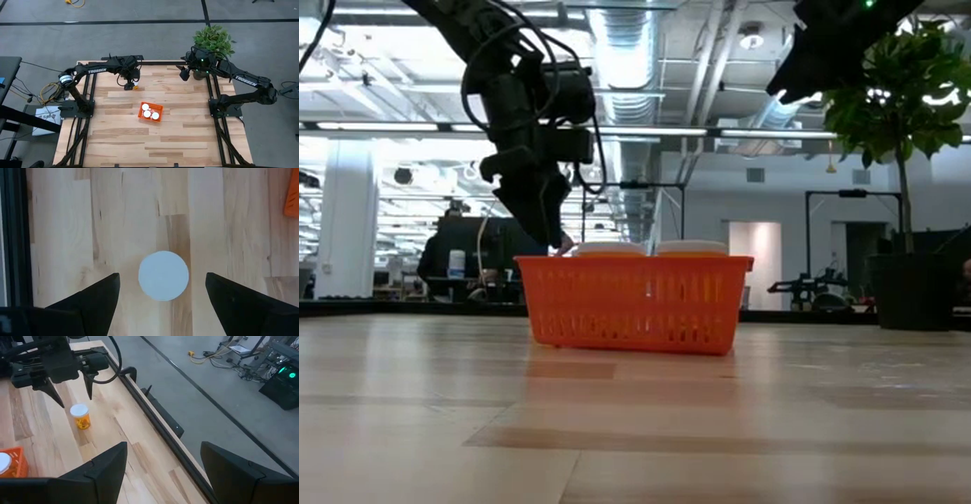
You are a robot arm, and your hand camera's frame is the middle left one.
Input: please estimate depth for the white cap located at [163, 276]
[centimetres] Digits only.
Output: 13.3
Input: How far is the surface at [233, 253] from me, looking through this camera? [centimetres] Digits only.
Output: 19.1
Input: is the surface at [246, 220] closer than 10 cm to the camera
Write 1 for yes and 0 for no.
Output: 0
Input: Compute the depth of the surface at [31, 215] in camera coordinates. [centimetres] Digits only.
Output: 21.5
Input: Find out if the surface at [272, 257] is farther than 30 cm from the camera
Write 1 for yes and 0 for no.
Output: 0
